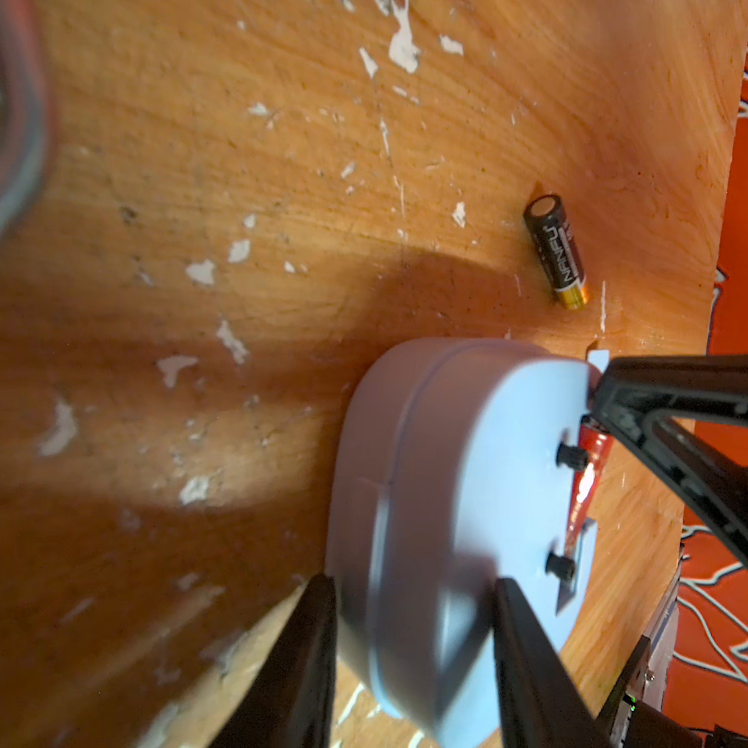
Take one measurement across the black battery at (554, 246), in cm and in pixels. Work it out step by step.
Real size ≈ 4.9 cm
Edges: (539, 197), (574, 309)
Apparent size = √((574 − 539)² + (309 − 197)²) = 117 px
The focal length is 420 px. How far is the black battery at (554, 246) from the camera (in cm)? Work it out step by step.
Distance = focal length × real size / apparent size = 420 × 4.9 / 117 = 17.6 cm
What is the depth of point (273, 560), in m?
0.096
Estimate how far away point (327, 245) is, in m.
0.096
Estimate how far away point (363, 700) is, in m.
0.123
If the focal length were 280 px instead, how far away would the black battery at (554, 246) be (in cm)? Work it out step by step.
Distance = focal length × real size / apparent size = 280 × 4.9 / 117 = 11.7 cm
